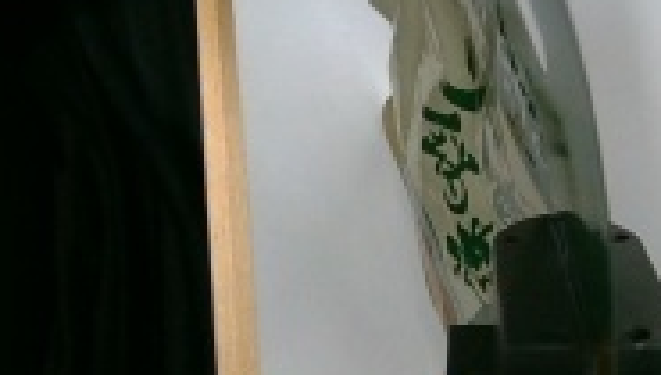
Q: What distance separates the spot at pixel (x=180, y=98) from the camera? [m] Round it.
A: Its depth is about 0.34 meters.
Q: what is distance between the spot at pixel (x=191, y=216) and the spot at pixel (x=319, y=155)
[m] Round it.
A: Just about 0.08 meters.
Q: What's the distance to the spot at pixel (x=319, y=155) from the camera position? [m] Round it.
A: Its depth is about 0.25 meters.
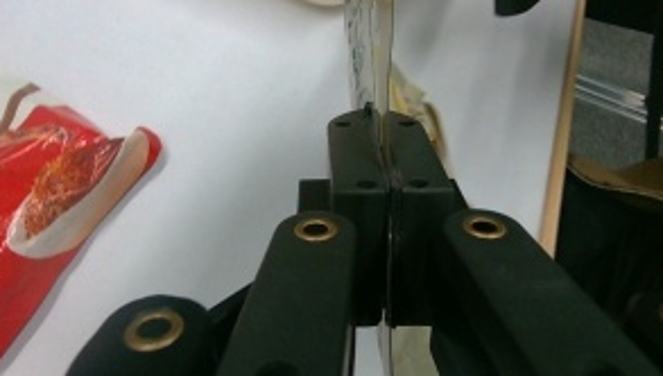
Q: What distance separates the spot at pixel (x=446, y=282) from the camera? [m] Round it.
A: Its depth is about 0.08 meters.
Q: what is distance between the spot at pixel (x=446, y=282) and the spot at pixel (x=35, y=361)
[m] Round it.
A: Just about 0.17 meters.
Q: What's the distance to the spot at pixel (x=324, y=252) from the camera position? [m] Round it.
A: Its depth is about 0.07 meters.
